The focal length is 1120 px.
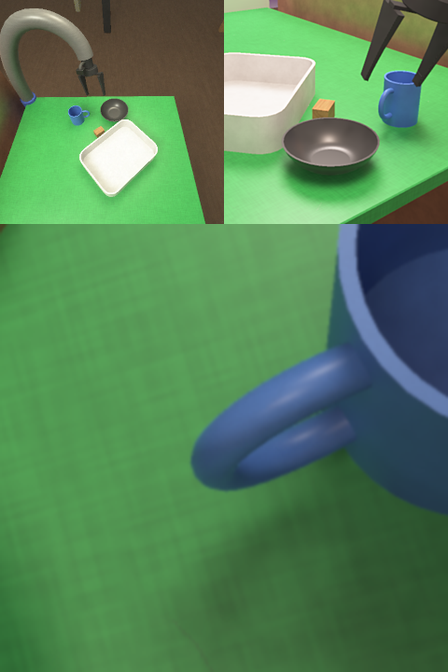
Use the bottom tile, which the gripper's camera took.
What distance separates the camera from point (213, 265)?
30.1 centimetres

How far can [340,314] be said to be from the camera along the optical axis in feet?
0.720

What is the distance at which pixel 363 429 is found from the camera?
0.253 meters

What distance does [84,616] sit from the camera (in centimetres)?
28.4

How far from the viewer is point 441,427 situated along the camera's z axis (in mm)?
209

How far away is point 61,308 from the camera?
301mm
